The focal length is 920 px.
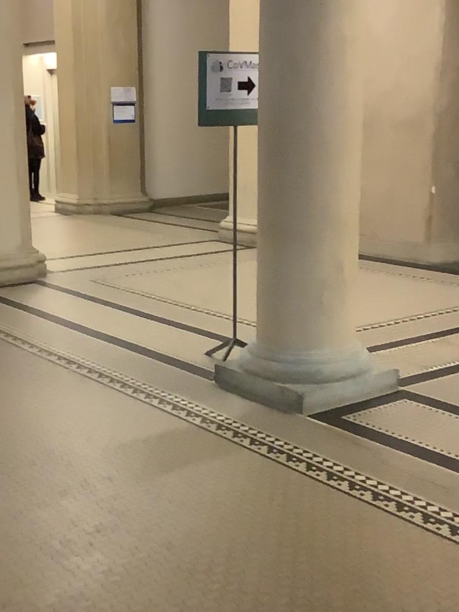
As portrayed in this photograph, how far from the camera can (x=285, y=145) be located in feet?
15.6

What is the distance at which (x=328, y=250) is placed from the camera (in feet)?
15.6

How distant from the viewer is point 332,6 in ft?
14.7

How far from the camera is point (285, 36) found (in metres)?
4.59

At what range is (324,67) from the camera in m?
4.54

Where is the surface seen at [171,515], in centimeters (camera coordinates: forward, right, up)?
(351, -22, -80)

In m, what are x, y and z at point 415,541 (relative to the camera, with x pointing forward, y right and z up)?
(3.31, 0.66, -0.83)

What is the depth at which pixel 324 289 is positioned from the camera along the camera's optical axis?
4807mm

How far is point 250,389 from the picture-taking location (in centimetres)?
490

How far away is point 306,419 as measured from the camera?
4.56 meters

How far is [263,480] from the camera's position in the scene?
3839mm
